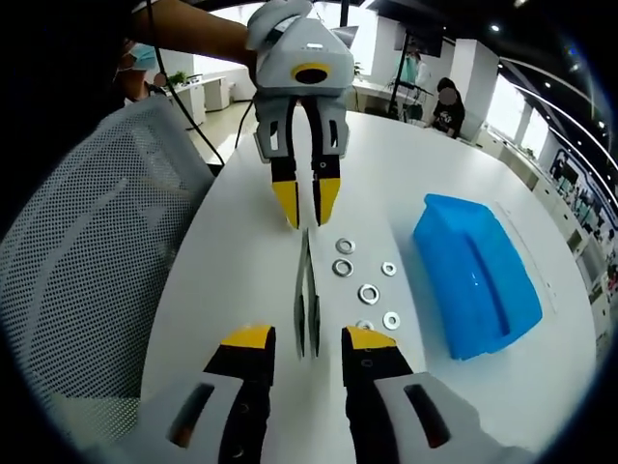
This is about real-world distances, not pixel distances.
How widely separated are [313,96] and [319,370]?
22.1 centimetres

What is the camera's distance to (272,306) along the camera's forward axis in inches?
6.00

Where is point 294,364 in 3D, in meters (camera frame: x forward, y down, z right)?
(0.123, 0.090, -0.012)

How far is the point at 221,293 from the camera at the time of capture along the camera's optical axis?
154 mm

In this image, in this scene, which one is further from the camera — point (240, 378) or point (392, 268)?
point (392, 268)

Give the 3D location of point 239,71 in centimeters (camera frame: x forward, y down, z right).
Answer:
(291.2, -331.6, -142.5)

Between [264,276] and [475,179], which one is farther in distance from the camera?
[475,179]

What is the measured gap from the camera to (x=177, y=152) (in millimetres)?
206

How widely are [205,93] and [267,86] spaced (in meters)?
4.131

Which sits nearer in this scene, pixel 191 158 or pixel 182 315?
pixel 182 315

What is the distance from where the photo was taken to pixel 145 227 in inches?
6.47

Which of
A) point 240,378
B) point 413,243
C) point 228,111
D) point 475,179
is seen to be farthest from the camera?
point 228,111

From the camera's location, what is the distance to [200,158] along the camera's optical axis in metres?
0.243

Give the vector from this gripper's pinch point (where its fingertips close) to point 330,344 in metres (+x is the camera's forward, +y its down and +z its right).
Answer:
(0.010, 0.018, 0.011)

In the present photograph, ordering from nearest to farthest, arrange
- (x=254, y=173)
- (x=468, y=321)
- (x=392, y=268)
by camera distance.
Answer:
(x=468, y=321), (x=392, y=268), (x=254, y=173)

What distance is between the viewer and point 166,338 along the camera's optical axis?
0.387 feet

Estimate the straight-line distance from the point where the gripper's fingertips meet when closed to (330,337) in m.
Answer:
0.023

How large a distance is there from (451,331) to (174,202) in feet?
1.063

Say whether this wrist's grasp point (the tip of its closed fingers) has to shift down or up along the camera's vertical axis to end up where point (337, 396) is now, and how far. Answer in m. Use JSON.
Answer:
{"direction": "down", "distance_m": 0.049}

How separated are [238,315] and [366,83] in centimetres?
292.7

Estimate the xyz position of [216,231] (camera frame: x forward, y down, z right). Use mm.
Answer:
(199, -5, -99)

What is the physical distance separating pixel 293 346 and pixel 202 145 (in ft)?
8.410

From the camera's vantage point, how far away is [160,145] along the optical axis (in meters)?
0.180

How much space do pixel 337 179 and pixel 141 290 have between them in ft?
0.734

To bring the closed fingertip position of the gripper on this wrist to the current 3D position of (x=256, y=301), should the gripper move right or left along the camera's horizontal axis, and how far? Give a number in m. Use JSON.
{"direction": "left", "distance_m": 0.048}

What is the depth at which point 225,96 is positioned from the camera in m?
3.088

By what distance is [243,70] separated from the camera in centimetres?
290.7
